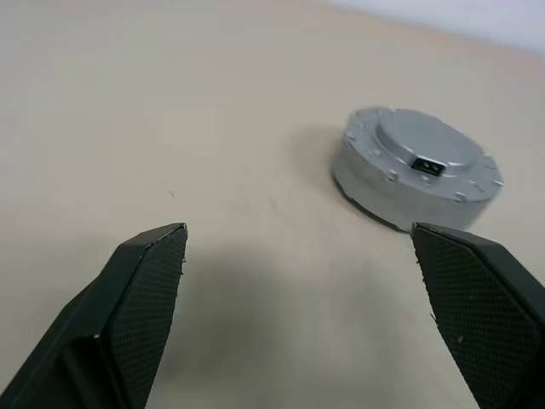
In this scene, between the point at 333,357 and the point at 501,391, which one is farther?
the point at 333,357

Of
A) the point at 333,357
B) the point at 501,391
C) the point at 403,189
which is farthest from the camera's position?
the point at 403,189

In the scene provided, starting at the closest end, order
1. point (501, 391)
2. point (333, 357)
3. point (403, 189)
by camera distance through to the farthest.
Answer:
point (501, 391)
point (333, 357)
point (403, 189)

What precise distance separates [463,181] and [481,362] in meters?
0.105

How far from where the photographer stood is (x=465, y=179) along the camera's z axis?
156mm

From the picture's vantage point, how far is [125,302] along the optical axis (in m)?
0.061

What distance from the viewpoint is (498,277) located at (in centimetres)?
6.6

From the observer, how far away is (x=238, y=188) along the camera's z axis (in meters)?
0.165

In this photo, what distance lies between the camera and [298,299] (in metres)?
0.122

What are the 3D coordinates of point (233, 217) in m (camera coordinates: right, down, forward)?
(-0.017, 0.005, 0.149)

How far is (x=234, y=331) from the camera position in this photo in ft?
0.339

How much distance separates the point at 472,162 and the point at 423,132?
0.088ft

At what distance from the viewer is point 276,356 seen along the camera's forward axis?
0.101 meters

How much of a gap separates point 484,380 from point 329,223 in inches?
3.88

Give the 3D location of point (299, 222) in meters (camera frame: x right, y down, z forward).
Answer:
(0.012, 0.008, 0.157)

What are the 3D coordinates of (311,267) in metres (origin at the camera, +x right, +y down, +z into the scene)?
(0.016, 0.025, 0.137)

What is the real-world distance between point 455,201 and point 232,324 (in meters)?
0.108

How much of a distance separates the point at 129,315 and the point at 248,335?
0.050 meters

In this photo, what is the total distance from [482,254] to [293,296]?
67mm

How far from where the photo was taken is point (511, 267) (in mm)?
68

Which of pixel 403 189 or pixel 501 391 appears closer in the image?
pixel 501 391

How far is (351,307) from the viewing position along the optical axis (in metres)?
0.121
